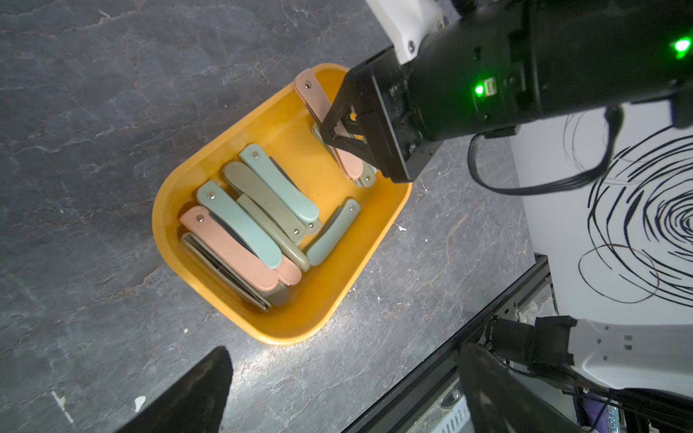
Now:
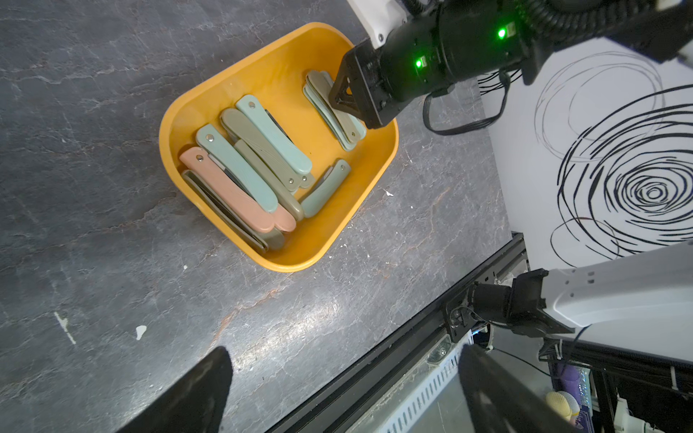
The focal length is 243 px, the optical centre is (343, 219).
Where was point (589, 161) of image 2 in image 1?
[626, 184]
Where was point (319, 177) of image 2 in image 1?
[326, 221]
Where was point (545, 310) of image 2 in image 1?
[573, 367]
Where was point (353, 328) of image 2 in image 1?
[361, 378]
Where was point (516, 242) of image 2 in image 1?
[539, 266]
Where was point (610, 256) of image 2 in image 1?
[648, 288]
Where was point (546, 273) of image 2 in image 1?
[573, 322]
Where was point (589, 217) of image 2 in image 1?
[625, 244]
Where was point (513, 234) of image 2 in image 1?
[537, 256]
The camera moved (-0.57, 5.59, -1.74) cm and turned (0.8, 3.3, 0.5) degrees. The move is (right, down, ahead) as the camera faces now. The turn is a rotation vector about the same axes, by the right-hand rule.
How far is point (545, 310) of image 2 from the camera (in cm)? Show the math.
Match in image 1: (573, 367)
Lens distortion: small, but non-square pixels can throw off triangulation
Depth by eye ≈ 34.6 cm
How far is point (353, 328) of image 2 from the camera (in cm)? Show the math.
Match in image 1: (361, 378)
Lens distortion: small, but non-square pixels can throw off triangulation
Depth by eye ≈ 32.0 cm
